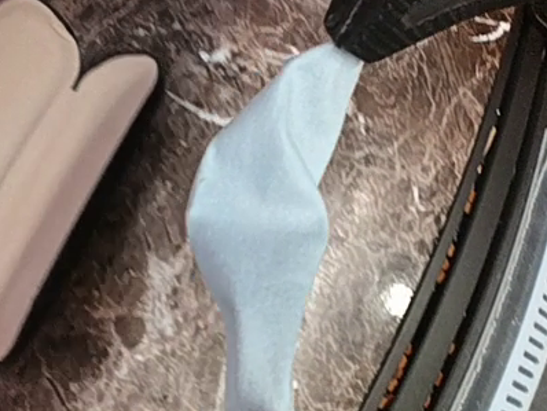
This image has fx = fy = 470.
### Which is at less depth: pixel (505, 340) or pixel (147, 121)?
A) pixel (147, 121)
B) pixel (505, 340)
A

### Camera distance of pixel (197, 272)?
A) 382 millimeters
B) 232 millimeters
B

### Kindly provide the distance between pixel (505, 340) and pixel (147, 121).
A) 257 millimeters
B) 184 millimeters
A

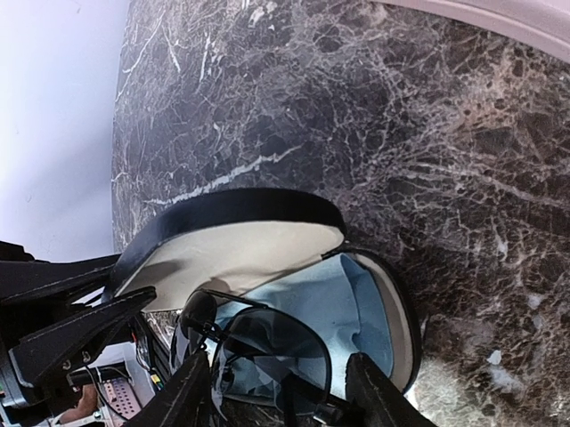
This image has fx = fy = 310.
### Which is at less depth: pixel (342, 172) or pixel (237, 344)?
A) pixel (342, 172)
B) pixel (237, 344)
B

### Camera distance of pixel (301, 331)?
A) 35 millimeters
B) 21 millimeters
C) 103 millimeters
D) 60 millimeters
C

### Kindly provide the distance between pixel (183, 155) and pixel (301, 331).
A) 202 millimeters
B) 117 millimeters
A

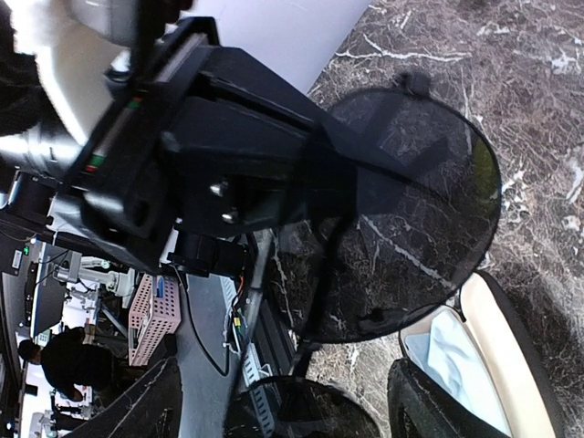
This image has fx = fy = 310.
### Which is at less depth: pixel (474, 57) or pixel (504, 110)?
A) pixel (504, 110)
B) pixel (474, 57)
A

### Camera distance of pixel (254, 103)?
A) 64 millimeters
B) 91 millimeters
B

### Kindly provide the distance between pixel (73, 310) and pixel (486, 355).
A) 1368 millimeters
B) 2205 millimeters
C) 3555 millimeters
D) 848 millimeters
C

